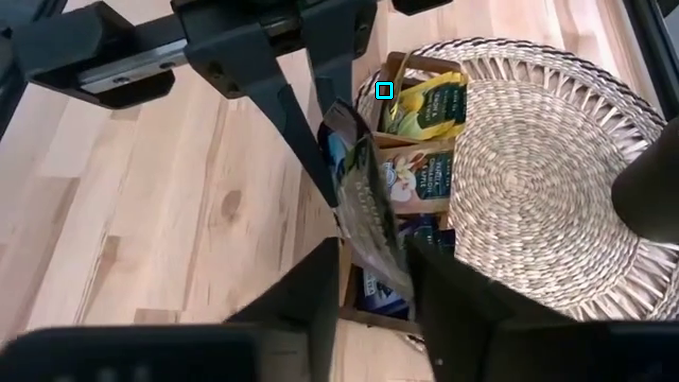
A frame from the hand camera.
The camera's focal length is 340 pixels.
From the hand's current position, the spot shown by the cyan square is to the right.
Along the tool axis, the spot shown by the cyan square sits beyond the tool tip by 24.2 cm.
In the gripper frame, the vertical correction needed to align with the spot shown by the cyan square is 3.2 cm up.
